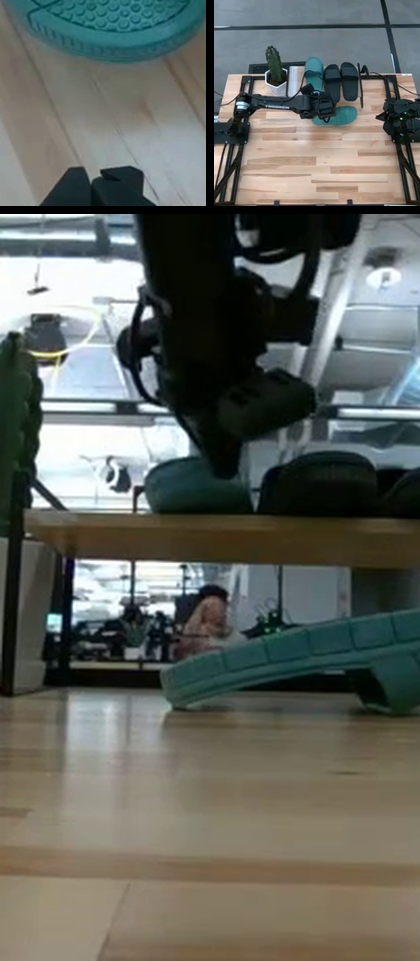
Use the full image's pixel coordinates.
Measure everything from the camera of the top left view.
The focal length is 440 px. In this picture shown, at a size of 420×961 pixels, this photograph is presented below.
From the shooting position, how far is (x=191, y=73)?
296 millimetres

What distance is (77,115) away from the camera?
11.36 inches

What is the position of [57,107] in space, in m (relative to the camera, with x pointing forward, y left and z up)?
(0.291, 0.030, -0.003)

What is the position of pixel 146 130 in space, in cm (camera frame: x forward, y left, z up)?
(28.3, -2.6, -1.7)

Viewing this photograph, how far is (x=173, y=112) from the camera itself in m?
0.287

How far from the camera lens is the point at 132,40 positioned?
22.8cm

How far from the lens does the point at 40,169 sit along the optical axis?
276 millimetres

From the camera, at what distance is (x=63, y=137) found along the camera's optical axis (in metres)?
0.283

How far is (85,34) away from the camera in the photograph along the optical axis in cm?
22.8

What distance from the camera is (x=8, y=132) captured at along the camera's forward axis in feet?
0.940

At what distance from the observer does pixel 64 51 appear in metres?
0.240
